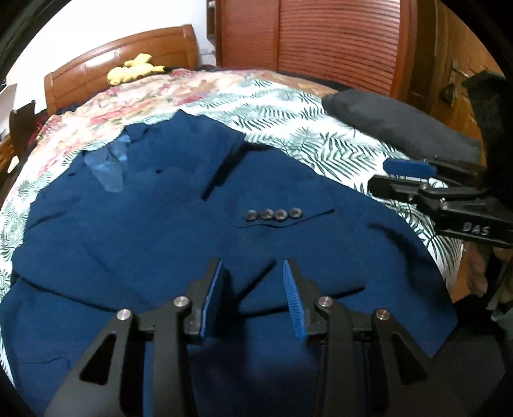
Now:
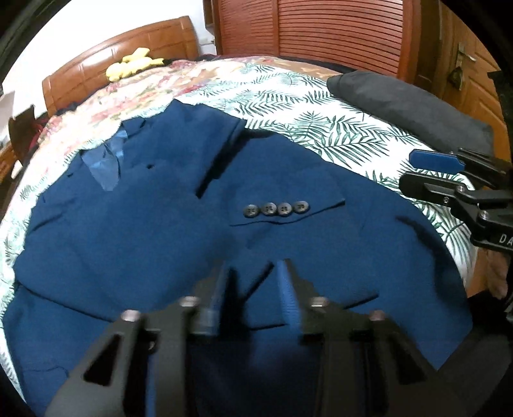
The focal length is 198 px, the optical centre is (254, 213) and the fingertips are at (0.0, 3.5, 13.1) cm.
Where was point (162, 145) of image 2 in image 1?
[168, 152]
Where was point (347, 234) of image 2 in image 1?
[337, 236]
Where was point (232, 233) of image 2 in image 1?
[236, 234]
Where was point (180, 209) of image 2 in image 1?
[187, 212]
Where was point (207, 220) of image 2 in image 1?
[212, 223]
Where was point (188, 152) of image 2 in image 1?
[193, 161]
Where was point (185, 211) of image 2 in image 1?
[194, 213]
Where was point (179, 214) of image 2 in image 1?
[186, 217]
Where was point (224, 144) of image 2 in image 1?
[226, 155]
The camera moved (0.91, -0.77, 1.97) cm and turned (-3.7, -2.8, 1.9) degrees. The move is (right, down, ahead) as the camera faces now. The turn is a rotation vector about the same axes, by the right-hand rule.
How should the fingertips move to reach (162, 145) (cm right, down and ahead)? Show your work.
In image 1: (168, 152)
Lens distortion: too large to triangulate
Estimated depth ≈ 22.4 cm
Right of the camera ≈ -11.9 cm
Down from the camera ≈ -8.8 cm
From the fingertips = (right, down, depth) - fingertips = (-11.9, -8.8, 22.4) - (0.0, 3.5, 13.1) = (-11.9, -12.3, 9.3) cm
Between the fingers? no
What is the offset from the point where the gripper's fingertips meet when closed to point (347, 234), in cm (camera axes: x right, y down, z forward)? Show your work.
In image 1: (337, 236)
Lens distortion: small
Corrected for the turn = (337, 236) rotated by (3.7, 2.8, -1.9) degrees = (349, 221)
Parallax in y = 221 - 234 = -13 px
Pixels from centre = 221 - 213 = 8 px
Depth = (focal length · move down - pixels from centre · move ahead) / parallax = (198 · (-0.77) - 8 · 1.97) / (-13) = (-152.46 - 15.76) / (-13) = -168.22 / (-13) = 12.9 cm
Right of the camera ≈ 6.6 cm
Down from the camera ≈ 1.5 cm
From the fingertips = (right, down, depth) - fingertips = (6.6, 1.5, 12.9) - (0.0, 3.5, 13.1) = (6.6, -2.0, -0.2) cm
Between the fingers? no
